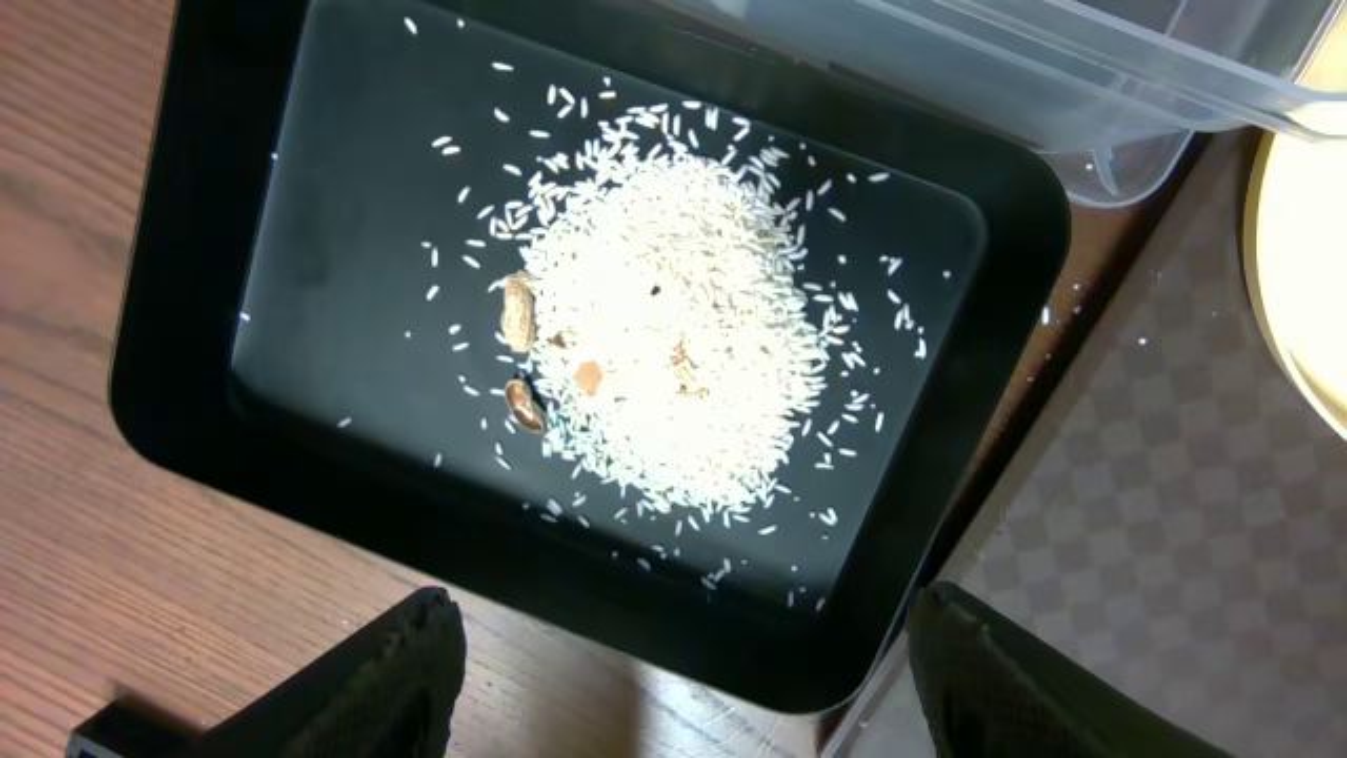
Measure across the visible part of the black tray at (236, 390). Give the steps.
Actual size ≈ 27.7 cm
Edges: (157, 134), (968, 459)
Size in pixels = √((968 − 157)² + (459 − 134)²) = 874 px
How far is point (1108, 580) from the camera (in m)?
0.243
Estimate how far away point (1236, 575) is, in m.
0.237
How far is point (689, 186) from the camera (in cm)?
23.3
